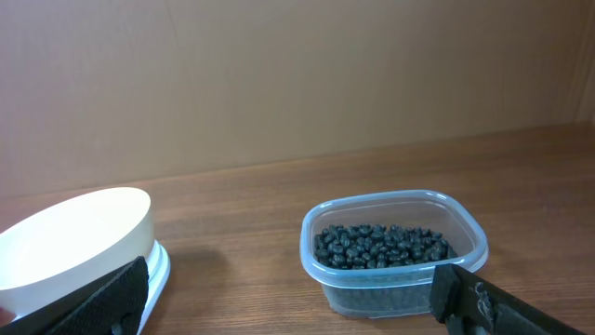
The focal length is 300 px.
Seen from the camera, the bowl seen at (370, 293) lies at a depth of 10 inches.
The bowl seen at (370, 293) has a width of 6 inches.
